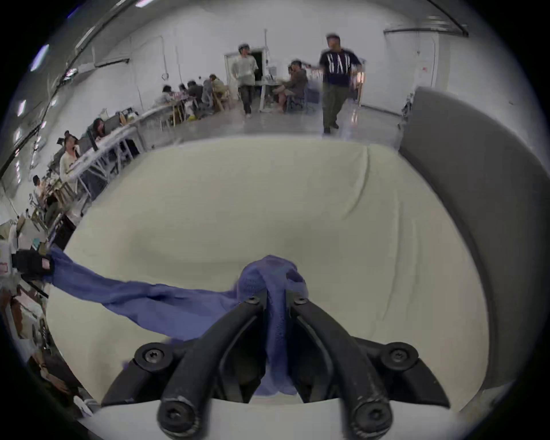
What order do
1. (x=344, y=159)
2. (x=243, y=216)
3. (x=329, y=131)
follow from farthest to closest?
(x=329, y=131) → (x=344, y=159) → (x=243, y=216)

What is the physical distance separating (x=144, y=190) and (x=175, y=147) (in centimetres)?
50.0

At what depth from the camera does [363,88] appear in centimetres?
434.2

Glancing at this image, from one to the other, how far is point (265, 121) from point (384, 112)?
5683mm

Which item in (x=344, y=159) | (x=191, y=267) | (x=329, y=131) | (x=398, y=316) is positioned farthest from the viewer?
(x=329, y=131)

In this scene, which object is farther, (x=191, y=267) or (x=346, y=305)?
(x=191, y=267)

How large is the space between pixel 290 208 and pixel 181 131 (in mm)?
3763

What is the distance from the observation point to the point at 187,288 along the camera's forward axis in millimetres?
313

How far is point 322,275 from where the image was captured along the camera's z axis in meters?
0.339

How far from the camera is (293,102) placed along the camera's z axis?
131.17 inches

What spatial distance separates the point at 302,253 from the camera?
379 mm

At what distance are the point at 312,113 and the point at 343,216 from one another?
402.2 cm

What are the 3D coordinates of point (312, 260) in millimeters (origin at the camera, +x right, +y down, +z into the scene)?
(89, 94, 365)

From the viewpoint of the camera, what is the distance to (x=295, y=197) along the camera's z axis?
1.690 ft

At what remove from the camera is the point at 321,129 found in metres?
2.531

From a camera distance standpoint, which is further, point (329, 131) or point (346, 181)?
point (329, 131)

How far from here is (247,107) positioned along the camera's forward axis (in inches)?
129.08

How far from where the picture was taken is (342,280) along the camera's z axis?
0.328 m

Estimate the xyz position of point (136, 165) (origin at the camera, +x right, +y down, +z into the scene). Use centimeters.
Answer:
(-96.0, -37.9, 82.3)

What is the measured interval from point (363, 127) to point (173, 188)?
3.815m

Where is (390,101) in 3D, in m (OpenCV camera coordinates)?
(4.776, -4.915, 4.400)

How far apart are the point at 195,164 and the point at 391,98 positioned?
7.890 meters

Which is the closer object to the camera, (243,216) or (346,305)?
(346,305)
